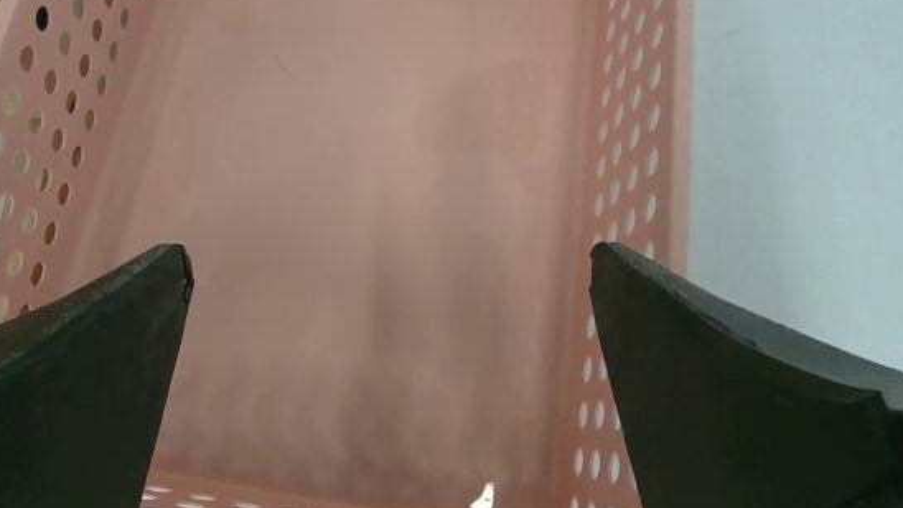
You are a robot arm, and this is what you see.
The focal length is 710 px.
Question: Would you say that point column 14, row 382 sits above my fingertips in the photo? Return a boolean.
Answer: False

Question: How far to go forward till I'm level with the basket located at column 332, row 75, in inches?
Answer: 5.5

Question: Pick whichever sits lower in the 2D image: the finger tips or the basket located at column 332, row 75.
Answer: The finger tips

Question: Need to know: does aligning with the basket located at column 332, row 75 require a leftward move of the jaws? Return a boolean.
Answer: True

